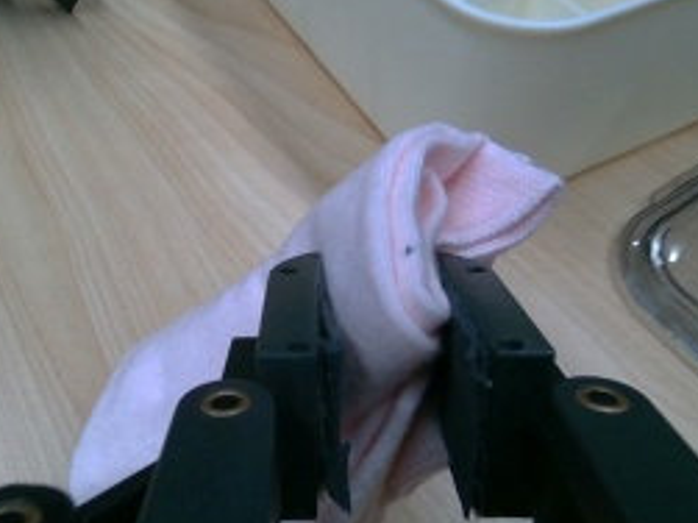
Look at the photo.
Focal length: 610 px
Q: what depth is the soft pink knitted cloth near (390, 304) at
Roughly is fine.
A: The soft pink knitted cloth near (390, 304) sits about 3 in away.
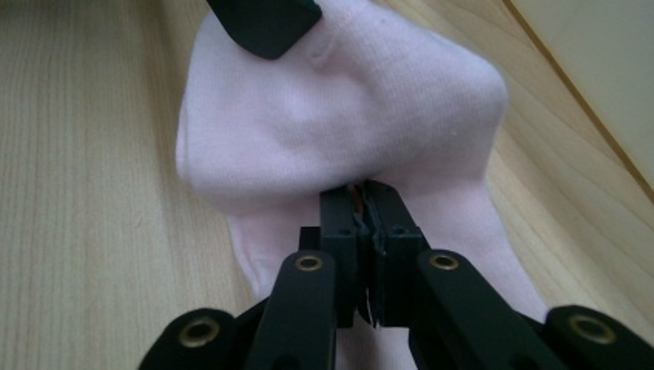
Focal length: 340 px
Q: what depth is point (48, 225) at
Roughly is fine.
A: Point (48, 225) sits about 4 in away.
